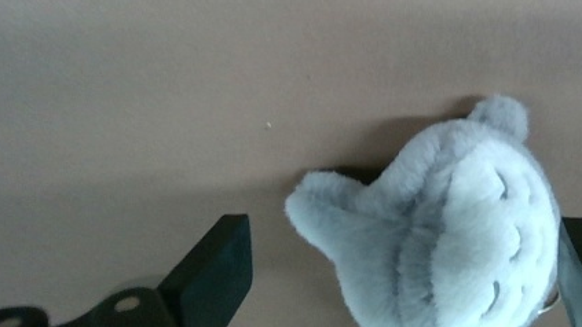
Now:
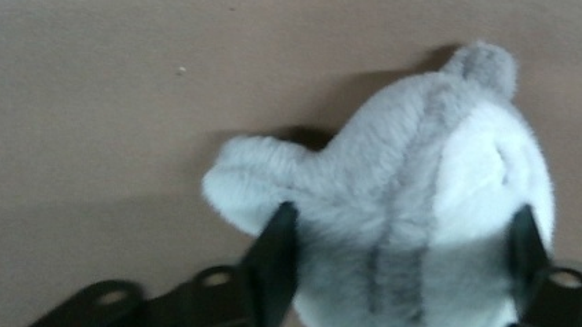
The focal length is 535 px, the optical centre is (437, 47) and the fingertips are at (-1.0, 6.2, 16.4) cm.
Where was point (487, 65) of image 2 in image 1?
[499, 112]
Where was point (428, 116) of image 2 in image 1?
[443, 149]
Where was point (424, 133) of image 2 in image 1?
[439, 163]
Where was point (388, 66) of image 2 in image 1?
[422, 112]
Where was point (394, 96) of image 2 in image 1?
[421, 138]
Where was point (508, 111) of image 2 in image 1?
[513, 147]
